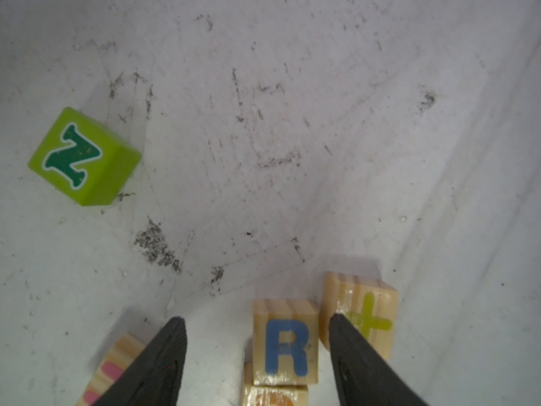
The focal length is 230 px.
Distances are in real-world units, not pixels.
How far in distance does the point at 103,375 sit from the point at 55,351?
3.6 centimetres

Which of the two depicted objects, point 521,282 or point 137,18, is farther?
point 521,282

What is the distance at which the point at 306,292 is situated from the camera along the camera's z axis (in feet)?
0.39

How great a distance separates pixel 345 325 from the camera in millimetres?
88

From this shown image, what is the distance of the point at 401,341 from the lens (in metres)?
0.12

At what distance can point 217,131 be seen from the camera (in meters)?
0.11

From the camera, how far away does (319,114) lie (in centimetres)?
11.9

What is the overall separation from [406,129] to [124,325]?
17.2 cm

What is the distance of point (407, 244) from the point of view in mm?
124

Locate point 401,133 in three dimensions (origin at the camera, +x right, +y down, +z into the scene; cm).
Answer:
(6.8, -3.4, 12.3)

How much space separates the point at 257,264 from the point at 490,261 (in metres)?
0.12

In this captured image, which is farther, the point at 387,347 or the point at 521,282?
the point at 521,282

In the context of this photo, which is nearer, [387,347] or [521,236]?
[387,347]

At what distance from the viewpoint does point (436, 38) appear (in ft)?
0.41

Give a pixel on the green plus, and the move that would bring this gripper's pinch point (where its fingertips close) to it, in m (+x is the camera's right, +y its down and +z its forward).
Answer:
[360, 316], offset (0.046, -0.002, 0.010)

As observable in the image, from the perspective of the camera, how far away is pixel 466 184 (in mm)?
127

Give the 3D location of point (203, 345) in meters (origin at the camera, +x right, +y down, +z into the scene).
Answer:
(-0.034, 0.067, 0.114)

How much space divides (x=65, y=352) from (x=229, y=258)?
9.2cm
